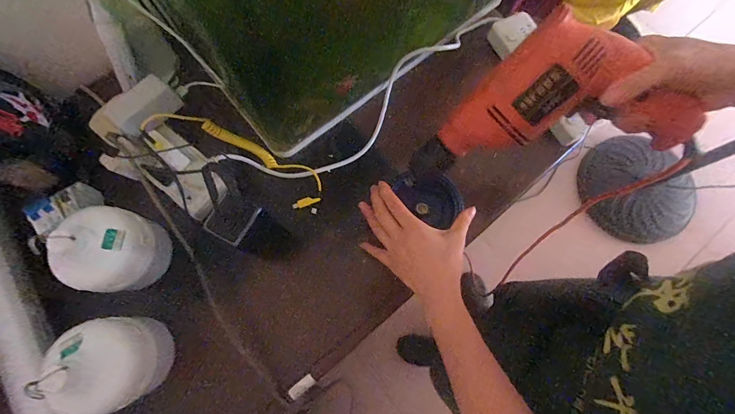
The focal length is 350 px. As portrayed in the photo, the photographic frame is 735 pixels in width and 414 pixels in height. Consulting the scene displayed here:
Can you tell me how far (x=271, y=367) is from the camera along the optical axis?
0.479m

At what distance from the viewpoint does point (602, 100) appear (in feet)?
1.049

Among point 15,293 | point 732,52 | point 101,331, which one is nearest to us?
point 732,52

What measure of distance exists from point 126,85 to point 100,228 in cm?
23.8

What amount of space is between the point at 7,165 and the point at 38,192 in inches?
1.76

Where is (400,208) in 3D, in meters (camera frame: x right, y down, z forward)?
(0.040, 0.002, 0.422)

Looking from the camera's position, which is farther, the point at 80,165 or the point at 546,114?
the point at 80,165

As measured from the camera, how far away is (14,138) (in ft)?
1.398

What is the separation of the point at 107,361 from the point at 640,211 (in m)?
1.530

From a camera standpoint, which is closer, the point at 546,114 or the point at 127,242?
the point at 546,114

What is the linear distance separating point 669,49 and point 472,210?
0.763 feet

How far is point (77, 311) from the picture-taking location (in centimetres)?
47.1

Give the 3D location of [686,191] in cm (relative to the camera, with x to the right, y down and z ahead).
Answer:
(108.0, -5.3, 118.3)

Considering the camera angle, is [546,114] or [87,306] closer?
[546,114]

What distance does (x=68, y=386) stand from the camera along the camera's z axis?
34.9 cm

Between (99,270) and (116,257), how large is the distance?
0.070 feet

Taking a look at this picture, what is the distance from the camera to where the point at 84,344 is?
0.370 metres

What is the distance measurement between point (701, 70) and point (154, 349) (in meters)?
0.612

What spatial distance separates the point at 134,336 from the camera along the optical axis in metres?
0.402

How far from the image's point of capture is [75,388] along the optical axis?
353 mm

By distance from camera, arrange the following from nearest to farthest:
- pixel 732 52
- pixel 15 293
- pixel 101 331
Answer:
pixel 732 52 < pixel 101 331 < pixel 15 293

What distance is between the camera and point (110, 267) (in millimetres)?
402

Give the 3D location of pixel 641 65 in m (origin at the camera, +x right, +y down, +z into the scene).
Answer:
(0.236, -0.122, 0.301)
